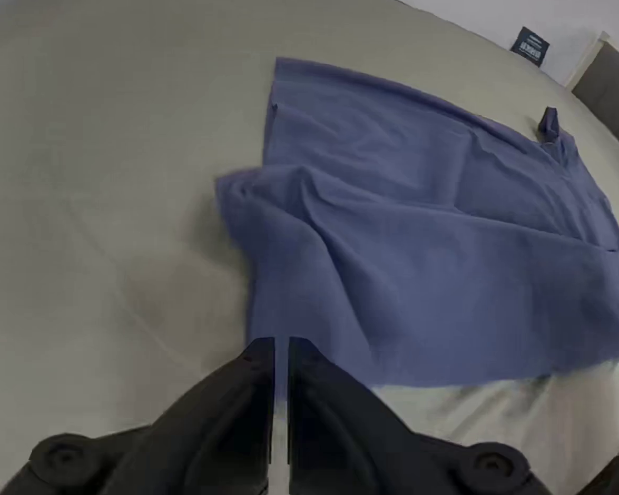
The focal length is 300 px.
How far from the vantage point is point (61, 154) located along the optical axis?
7.11 inches

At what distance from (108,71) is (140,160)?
156mm

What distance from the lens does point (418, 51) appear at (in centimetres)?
44.3

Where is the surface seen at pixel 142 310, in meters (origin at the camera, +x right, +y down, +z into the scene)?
(-0.098, 0.039, 0.157)

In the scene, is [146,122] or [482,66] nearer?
[146,122]

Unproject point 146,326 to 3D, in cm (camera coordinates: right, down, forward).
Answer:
(-9.3, 4.8, 15.4)

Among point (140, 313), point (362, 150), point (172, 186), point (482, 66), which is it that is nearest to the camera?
point (140, 313)

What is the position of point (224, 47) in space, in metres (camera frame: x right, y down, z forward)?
(-0.101, -0.245, 0.301)

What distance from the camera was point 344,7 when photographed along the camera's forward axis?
19.64 inches

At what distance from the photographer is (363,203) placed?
0.206 meters

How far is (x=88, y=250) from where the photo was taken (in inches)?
6.31

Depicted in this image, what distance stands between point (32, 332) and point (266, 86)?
296mm

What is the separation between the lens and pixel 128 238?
172mm

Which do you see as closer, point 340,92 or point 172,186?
point 172,186

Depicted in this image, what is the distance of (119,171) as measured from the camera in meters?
0.189

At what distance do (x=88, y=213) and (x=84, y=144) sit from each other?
0.240 feet

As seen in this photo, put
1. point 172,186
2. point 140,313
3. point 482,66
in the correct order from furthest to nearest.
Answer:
point 482,66 > point 172,186 > point 140,313

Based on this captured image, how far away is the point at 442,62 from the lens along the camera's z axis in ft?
1.480

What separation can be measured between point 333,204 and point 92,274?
0.166 m

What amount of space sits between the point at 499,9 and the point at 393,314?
1.189 meters

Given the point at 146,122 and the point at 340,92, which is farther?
the point at 340,92

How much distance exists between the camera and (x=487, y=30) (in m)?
0.768
